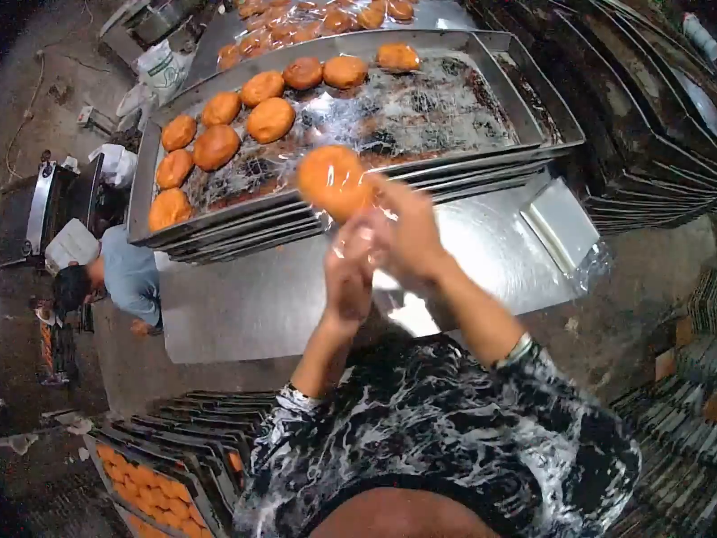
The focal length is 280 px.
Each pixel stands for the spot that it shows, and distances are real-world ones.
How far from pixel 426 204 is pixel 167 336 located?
0.82 meters

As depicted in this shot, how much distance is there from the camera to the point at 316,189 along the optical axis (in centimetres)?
30.2

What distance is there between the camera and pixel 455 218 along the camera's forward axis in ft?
1.99

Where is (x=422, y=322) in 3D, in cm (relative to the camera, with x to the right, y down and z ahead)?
(15.7, 13.1, 65.5)

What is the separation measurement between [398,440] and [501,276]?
0.48m

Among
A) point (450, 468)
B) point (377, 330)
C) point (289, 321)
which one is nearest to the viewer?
point (450, 468)

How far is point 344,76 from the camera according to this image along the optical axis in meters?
0.46

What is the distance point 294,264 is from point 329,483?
1.676 feet

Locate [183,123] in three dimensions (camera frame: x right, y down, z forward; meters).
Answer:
(-0.396, -0.329, 0.466)

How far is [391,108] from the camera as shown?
0.47 meters

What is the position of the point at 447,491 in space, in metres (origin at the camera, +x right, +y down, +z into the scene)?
(0.060, 0.154, 0.138)

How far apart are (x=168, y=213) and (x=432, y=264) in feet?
1.56

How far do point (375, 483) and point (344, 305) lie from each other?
191 millimetres

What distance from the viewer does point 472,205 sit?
60.3 centimetres

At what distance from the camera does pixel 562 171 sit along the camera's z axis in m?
0.52

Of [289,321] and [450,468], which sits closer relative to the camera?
[450,468]

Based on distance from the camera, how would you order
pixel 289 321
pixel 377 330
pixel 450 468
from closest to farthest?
pixel 450 468 → pixel 377 330 → pixel 289 321

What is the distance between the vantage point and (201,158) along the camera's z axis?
428 mm

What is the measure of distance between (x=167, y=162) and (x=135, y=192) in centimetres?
10.3

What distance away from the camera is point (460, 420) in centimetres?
21.1

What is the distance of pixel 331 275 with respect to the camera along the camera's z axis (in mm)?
310
